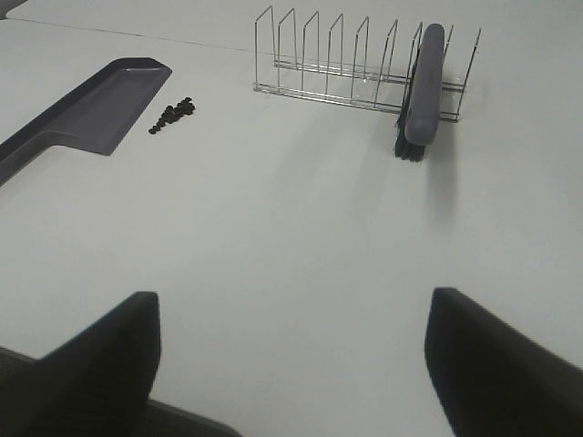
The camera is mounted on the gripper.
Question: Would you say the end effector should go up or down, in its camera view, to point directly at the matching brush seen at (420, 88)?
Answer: Camera frame says up.

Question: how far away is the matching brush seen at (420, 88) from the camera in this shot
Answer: Estimated at 44.1 cm.

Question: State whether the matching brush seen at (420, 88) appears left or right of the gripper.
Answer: Pretty sure it's right.

